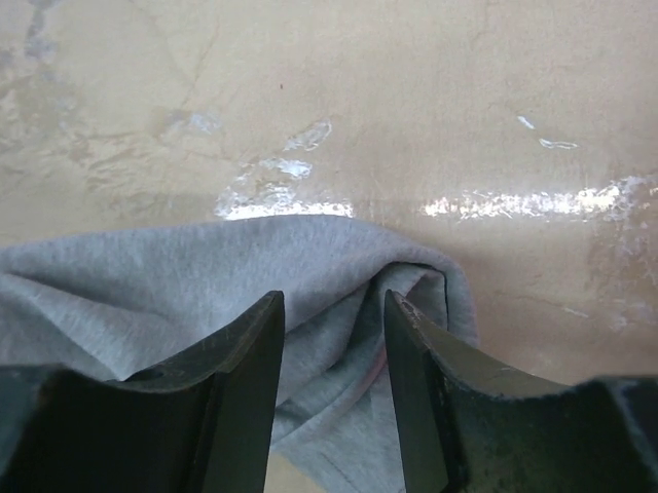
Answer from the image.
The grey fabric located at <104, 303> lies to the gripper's left.
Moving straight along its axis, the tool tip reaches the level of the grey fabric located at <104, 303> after 3 cm.
